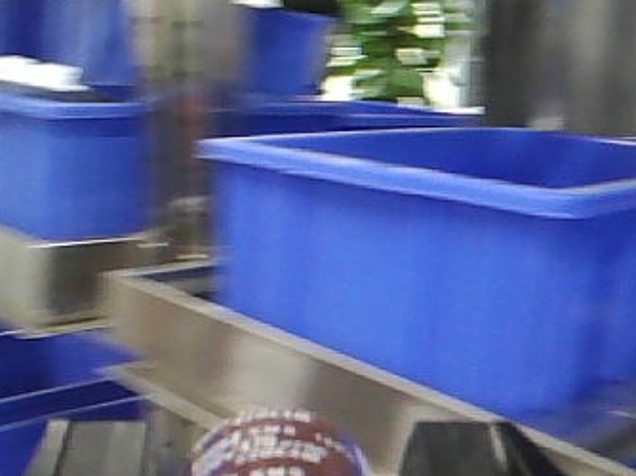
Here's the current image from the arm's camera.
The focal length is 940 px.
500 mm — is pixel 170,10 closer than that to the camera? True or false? False.
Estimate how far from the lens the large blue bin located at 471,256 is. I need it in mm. The camera is 682 mm from the large blue bin located at 471,256.
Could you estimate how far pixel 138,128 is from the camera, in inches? The camera is 40.3 in from pixel 138,128.
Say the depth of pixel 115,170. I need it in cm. About 102.4 cm.
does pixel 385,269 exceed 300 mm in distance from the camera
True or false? True.
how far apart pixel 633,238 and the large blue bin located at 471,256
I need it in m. Around 0.112 m, point to point.
